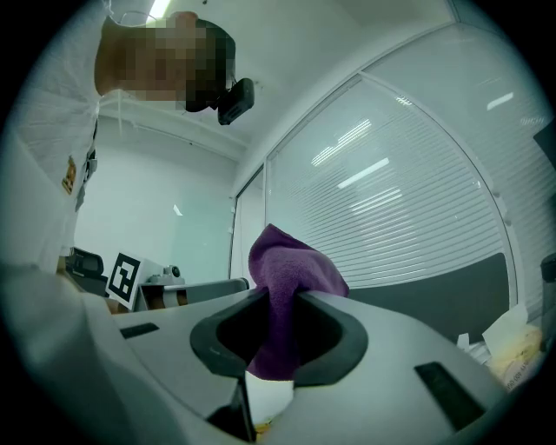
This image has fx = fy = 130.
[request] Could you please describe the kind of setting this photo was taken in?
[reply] It looks like a bright indoor room, such as an office or lab, with large glass panels and blinds.
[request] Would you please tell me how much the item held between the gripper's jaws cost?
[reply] I'm sorry, but I can't tell its price from the photo.
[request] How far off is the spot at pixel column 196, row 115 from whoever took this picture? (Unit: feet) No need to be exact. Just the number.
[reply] 6
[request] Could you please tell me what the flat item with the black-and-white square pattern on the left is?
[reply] A printed square marker
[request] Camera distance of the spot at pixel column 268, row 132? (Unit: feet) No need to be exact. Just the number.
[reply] 5
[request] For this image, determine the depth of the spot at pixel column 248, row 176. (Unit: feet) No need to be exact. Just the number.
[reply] 6
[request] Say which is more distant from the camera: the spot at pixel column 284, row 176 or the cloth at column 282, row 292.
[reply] spot at pixel column 284, row 176
